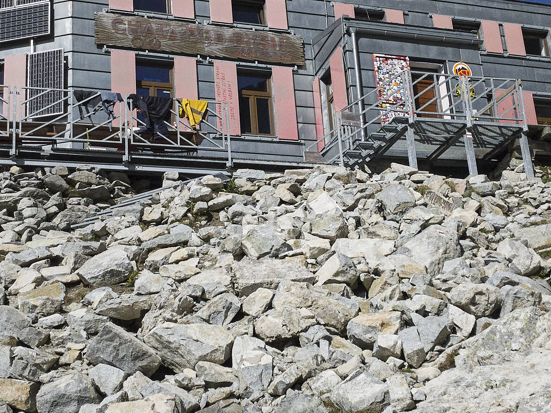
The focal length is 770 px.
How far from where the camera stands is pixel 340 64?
1883 centimetres

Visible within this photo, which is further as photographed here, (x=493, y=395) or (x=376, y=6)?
(x=376, y=6)

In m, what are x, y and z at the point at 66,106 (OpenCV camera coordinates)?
(-4.77, -2.30, 17.61)

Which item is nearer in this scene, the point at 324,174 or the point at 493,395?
the point at 493,395

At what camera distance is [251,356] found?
27.8 feet

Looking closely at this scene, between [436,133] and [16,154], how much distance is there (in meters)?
9.53

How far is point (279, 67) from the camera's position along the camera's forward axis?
19.9 m

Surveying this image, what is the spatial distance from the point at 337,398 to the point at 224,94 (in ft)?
41.3

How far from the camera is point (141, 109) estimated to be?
1707cm

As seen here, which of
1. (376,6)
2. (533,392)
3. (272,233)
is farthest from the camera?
(376,6)

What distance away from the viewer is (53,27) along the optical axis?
1864 centimetres

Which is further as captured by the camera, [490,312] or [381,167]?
[381,167]

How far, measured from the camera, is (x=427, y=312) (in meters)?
8.98

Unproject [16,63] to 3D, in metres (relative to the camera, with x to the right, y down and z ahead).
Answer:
(-6.12, -3.39, 18.23)

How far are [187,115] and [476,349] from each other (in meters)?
11.2

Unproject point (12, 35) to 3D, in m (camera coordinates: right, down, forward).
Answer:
(-6.30, -4.10, 18.41)

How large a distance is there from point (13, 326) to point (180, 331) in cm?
215

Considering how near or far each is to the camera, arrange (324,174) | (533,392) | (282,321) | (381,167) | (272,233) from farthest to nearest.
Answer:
1. (381,167)
2. (324,174)
3. (272,233)
4. (282,321)
5. (533,392)

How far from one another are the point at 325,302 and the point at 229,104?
10.7 metres

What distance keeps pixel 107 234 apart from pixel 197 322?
15.5 feet

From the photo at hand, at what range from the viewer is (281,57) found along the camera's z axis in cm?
2000

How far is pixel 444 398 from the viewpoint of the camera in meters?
7.56

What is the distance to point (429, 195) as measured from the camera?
43.8 feet
